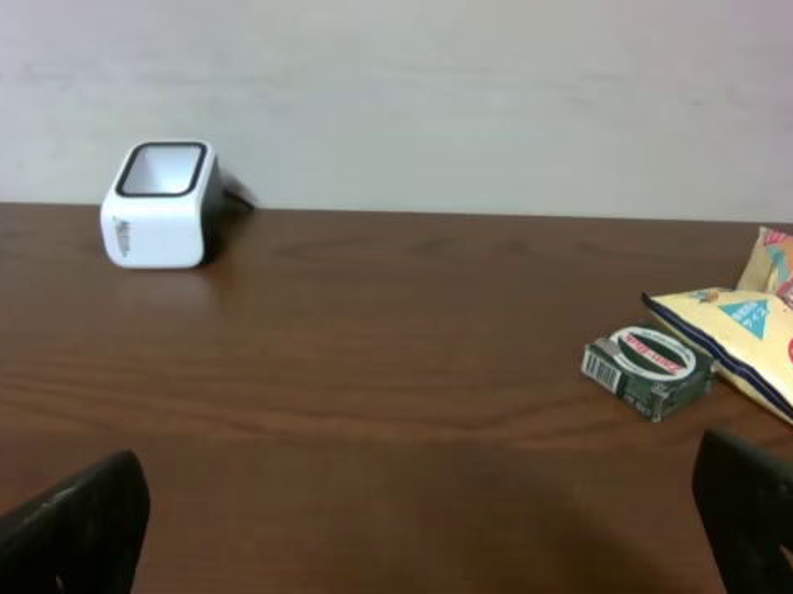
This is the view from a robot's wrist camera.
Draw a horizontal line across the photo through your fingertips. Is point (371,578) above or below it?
below

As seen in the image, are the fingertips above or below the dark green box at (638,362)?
below

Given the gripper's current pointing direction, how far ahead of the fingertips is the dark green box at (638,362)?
23.2 centimetres

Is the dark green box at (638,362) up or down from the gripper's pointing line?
down

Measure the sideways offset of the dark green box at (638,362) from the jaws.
right by 15.0 centimetres

